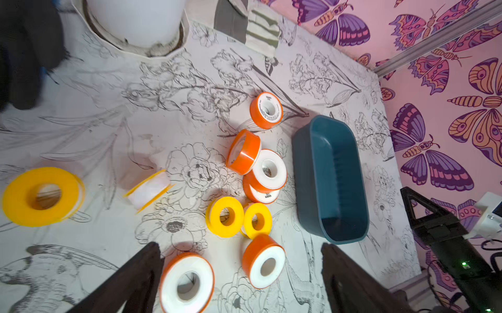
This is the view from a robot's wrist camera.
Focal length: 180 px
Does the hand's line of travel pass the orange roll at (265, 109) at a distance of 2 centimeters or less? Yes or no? No
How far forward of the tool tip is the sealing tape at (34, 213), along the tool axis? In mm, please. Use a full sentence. Along where the gripper points, the separation between its tips and the sealing tape at (34, 213) is 73 millimeters.
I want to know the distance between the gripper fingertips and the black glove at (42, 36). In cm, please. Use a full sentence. The straight-line distance between the gripper tips and the black glove at (42, 36) is 32.7 centimeters.
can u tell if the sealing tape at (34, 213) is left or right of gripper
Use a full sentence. Relative to the gripper, the sealing tape at (34, 213) is on the left.
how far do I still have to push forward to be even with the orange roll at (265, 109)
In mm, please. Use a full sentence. Looking down the gripper's axis, the fingertips are behind the orange roll at (265, 109) by 318 millimeters.
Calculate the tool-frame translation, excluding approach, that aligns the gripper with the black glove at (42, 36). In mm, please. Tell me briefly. You'd move 243 millimeters left and 111 millimeters up.
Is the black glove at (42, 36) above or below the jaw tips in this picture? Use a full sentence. In the picture, the black glove at (42, 36) is above the jaw tips.
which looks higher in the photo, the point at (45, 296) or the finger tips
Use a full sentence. The finger tips are higher in the photo.
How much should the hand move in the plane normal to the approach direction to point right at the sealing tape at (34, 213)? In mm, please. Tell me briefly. The gripper should go 216 millimeters left and 46 millimeters down.
